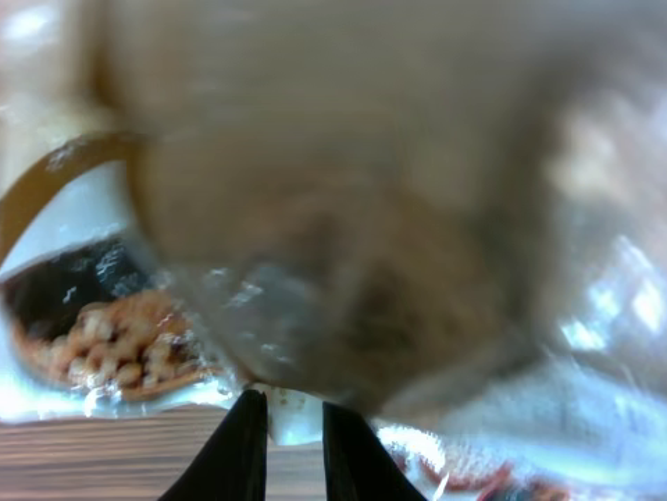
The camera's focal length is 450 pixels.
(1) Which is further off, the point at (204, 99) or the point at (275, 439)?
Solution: The point at (275, 439) is more distant.
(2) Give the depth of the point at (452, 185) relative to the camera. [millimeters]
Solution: It's about 90 mm away.
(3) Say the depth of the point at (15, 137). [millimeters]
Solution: Roughly 86 mm from the viewpoint.
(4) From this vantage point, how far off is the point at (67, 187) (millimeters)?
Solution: Depth: 91 mm.
